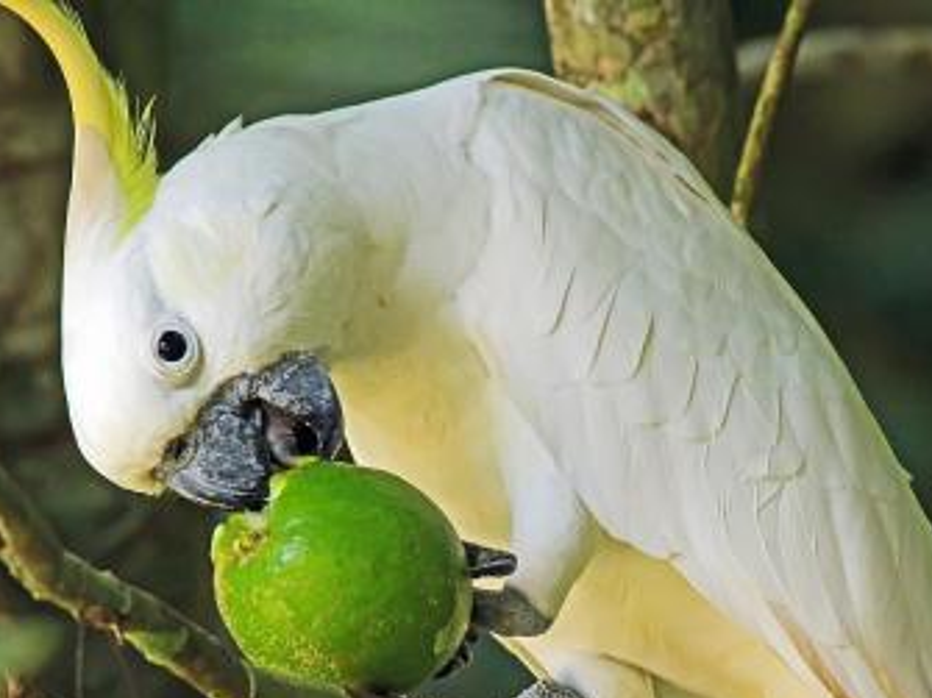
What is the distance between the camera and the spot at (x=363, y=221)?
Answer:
91 centimeters, roughly.
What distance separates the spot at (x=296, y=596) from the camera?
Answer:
74 centimeters, roughly.
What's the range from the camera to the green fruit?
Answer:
Maybe 74 centimeters.
